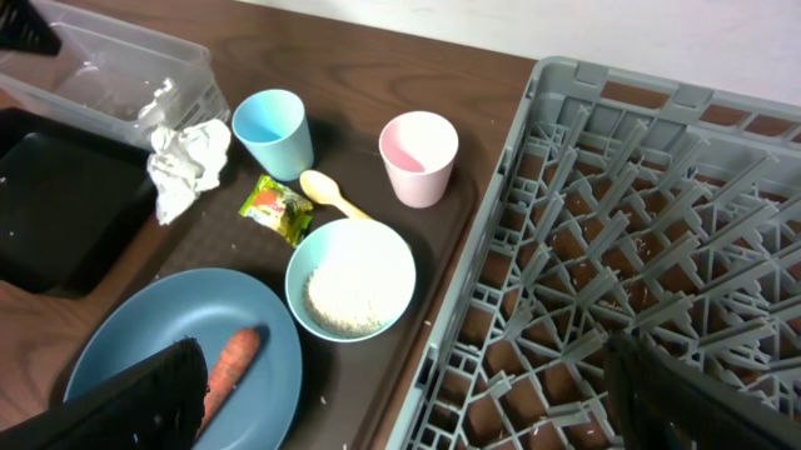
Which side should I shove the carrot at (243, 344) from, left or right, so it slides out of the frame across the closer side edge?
right
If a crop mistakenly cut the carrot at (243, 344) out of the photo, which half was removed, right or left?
left
